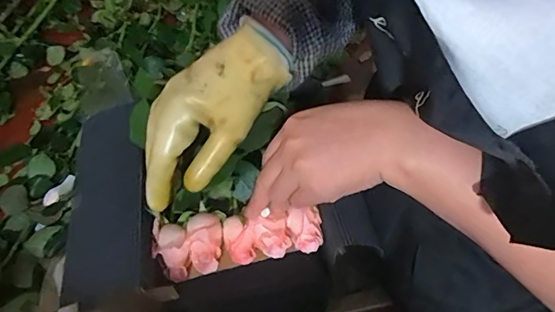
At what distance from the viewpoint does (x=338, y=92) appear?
55.9 centimetres

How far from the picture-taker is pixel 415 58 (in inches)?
10.79

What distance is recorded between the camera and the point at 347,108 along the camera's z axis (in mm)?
310

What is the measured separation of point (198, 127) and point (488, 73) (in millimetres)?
225

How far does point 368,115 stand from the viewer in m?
0.30

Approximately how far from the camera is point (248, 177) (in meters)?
0.43

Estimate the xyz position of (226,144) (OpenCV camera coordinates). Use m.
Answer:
(-0.042, -0.009, 0.374)

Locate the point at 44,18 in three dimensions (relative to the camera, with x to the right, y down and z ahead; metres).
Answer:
(-0.445, -0.260, 0.884)

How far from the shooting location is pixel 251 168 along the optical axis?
427 millimetres

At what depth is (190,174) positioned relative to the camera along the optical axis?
37.4 cm

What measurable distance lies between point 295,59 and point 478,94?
7.32 inches

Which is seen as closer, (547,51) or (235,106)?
(547,51)

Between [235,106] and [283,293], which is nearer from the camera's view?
[235,106]

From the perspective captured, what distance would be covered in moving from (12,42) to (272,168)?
0.74m

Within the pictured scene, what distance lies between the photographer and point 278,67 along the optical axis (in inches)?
14.55

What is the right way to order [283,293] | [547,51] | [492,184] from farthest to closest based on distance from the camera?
[283,293] > [492,184] > [547,51]

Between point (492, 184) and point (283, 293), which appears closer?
point (492, 184)

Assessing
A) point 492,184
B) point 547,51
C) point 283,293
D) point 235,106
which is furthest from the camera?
point 283,293

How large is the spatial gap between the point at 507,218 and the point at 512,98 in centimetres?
7.3

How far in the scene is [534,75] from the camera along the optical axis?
0.636ft

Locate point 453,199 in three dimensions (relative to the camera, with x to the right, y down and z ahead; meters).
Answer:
(0.119, 0.030, 0.289)

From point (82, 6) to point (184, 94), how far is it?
0.73 metres
